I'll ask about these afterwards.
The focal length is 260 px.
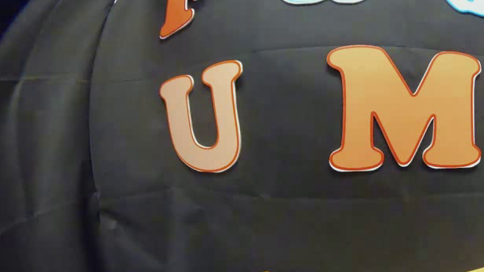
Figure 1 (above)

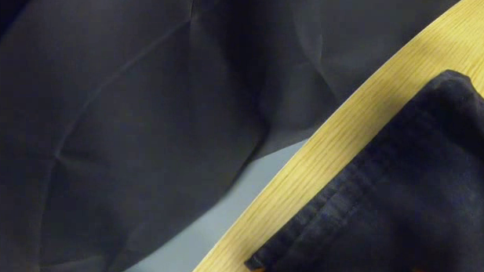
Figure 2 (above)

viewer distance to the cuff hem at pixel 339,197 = 156 mm
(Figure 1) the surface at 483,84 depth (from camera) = 394 mm
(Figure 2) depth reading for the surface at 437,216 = 125 mm
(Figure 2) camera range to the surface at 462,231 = 113 mm
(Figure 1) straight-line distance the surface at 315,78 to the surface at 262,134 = 201 mm
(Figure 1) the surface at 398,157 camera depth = 497 mm
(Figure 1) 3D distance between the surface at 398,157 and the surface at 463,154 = 171 mm
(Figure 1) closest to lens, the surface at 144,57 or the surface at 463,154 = the surface at 463,154
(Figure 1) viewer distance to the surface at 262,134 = 627 mm
